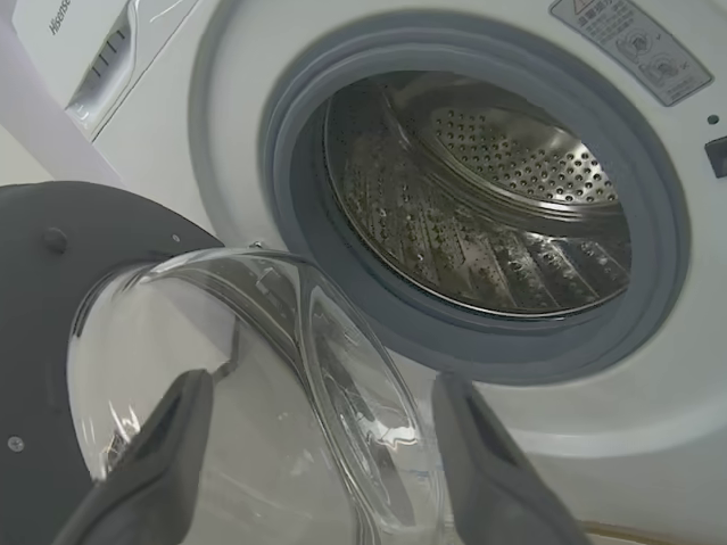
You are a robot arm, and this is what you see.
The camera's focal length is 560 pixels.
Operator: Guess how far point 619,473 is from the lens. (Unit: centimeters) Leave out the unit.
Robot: 49.9
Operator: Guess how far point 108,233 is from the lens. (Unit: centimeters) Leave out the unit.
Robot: 31.1
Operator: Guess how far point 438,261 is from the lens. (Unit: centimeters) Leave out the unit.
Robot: 66.9
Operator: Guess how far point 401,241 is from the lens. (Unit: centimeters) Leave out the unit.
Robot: 65.5
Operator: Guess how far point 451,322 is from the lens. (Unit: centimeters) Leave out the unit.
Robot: 56.4
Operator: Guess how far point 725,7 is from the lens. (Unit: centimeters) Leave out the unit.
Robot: 24.9
